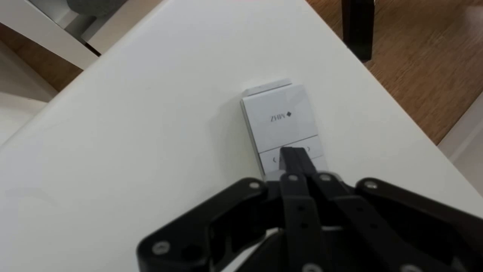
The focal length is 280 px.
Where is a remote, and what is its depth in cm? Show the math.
Location: (281, 121)
Edge pixels: (251, 139), (315, 121)
Size in pixels = √((315 - 251)² + (139 - 121)²) = 66 px
Actual size ≈ 4.4 cm
Depth = focal length · actual size / size in pixels = 280 · 4.4 / 66 = 18.7 cm
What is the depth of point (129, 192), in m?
0.18
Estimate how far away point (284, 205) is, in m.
0.10
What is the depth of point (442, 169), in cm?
21.2
